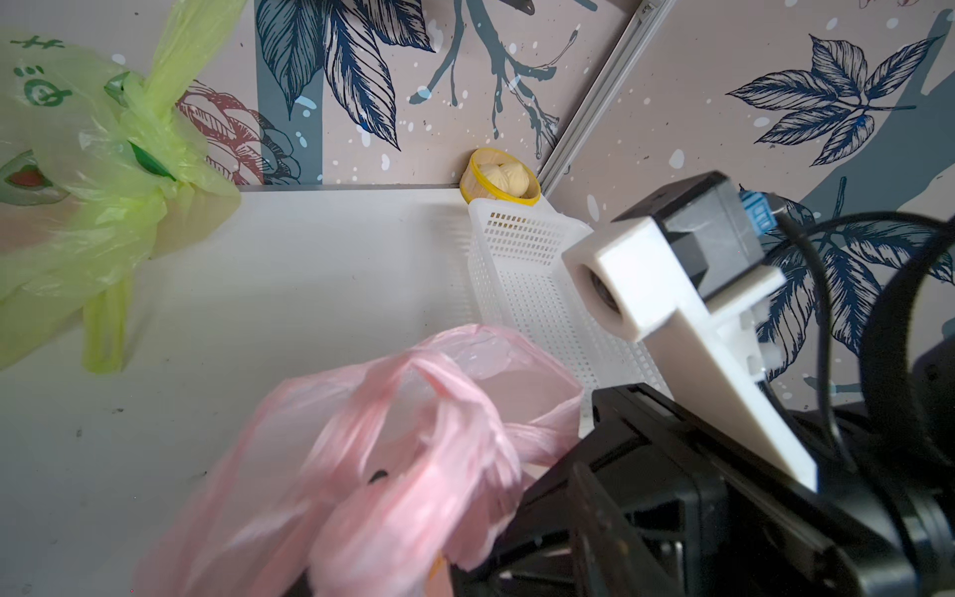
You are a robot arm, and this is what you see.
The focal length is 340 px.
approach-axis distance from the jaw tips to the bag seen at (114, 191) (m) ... 0.170
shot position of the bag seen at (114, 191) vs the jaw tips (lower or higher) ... higher
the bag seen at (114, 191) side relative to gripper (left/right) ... left
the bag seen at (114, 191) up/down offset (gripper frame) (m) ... 0.042 up
